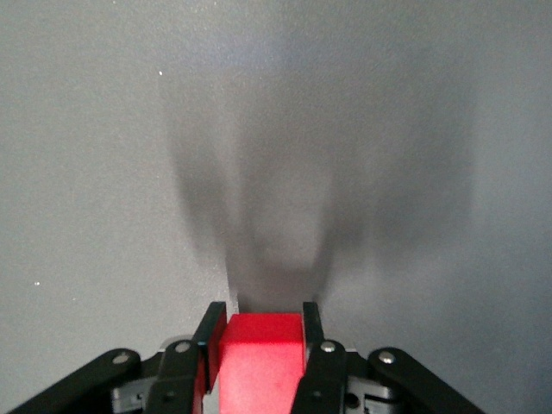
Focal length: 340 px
Of the pair the point at (x=67, y=246) and the point at (x=487, y=77), the one farther out is the point at (x=67, y=246).
The distance from the camera to the point at (x=222, y=236) is 0.17 m.
Between the point at (x=112, y=343) and the point at (x=272, y=134), the one more in the foreground is the point at (x=272, y=134).
The distance from the camera to the point at (x=14, y=331) comes out to 0.19 m.
From the viewpoint of this photo, the point at (x=76, y=228) is 0.17 m away.
In the real scene, the point at (x=487, y=77) and the point at (x=272, y=134) are separated by 0.10 m, point to point.
